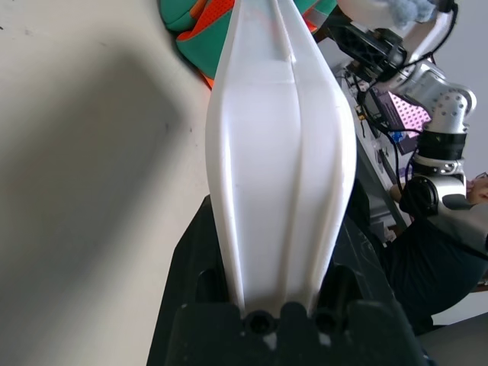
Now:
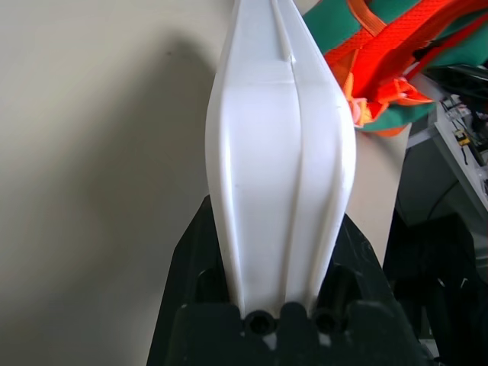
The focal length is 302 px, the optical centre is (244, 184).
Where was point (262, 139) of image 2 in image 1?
moved
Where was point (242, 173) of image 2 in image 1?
moved
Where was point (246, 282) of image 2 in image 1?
moved
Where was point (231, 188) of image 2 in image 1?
moved
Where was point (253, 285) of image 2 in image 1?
moved
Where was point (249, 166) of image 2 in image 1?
moved
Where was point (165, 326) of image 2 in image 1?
on the gripper
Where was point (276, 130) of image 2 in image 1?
moved
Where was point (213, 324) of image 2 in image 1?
on the gripper
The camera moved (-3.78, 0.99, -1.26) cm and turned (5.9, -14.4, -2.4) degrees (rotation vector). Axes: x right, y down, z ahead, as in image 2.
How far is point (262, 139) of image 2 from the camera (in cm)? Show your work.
In image 1: it moved, so can't triangulate
Depth by eye ≈ 7.2 cm
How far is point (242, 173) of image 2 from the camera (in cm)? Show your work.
In image 1: it moved, so can't triangulate
Depth by eye ≈ 7.1 cm
